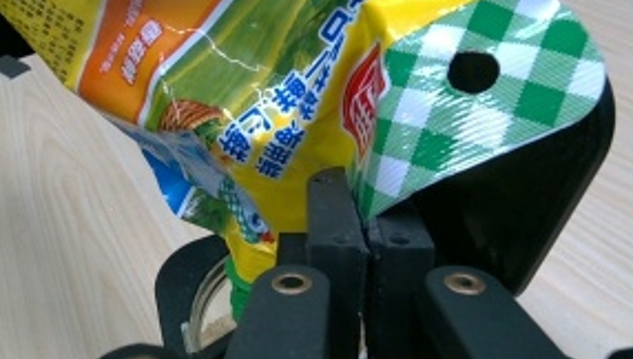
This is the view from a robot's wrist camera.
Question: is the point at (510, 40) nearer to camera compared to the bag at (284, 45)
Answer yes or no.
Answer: Yes

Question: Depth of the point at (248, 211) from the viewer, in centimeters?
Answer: Approx. 14 cm

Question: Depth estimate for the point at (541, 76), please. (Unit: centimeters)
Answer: Approx. 7 cm

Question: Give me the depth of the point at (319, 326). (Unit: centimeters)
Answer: Approx. 6 cm

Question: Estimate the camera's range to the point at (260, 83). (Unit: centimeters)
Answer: Approx. 11 cm

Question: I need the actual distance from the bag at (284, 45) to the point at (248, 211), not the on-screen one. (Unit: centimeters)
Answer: Approx. 5 cm

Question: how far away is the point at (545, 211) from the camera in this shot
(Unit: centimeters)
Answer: Approx. 9 cm

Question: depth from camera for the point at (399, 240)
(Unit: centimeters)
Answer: Approx. 8 cm

